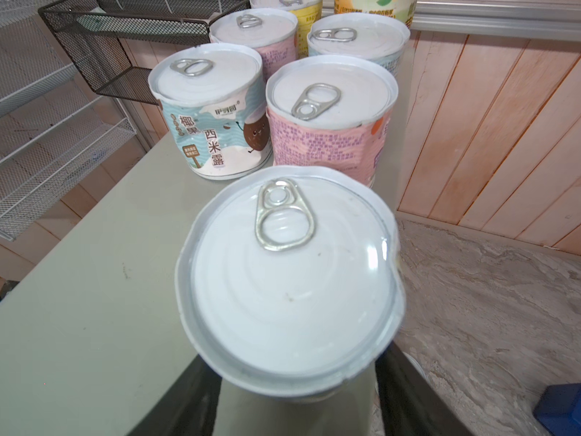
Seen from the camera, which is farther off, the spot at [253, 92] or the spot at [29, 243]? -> The spot at [29, 243]
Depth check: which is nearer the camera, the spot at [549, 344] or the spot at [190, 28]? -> The spot at [190, 28]
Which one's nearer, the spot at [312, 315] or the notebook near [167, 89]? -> I don't see any notebook in this image.
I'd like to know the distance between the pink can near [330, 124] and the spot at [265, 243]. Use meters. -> Approximately 0.069 meters
